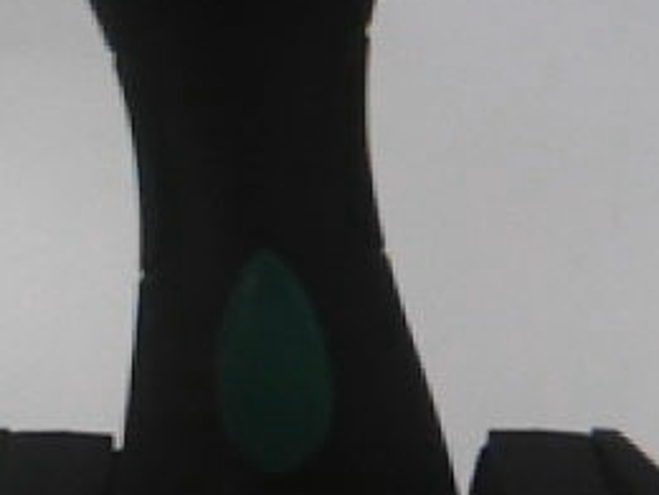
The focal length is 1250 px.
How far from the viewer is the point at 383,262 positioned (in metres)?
0.106

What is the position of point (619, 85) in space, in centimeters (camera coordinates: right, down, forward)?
(14.1, -7.9, 61.1)

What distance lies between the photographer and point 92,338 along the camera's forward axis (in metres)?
0.562

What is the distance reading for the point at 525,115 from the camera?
0.606 m

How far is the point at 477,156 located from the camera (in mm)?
596

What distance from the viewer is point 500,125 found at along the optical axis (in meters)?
0.605

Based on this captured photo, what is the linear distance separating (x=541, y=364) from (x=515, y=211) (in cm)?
7.8

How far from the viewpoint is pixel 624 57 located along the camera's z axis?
619 mm

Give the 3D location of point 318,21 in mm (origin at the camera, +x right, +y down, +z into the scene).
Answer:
(-1, -18, 99)

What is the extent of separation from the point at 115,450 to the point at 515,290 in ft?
1.526

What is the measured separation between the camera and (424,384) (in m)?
0.108

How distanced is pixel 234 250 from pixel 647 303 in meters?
0.471

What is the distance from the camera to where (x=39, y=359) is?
0.559 metres

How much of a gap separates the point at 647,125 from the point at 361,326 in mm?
520

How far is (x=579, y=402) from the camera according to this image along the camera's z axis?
0.526 metres

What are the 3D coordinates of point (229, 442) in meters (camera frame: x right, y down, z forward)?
(-0.008, 0.015, 0.098)
